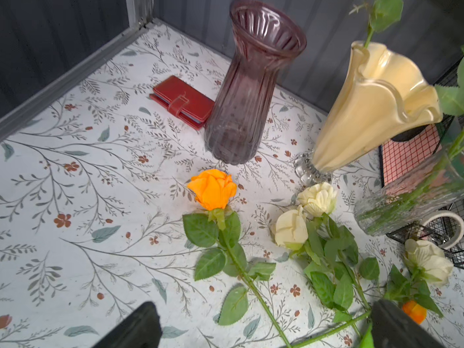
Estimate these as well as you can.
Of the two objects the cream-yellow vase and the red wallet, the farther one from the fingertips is the red wallet.
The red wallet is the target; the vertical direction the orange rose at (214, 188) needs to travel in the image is up.
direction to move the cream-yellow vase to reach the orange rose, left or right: left
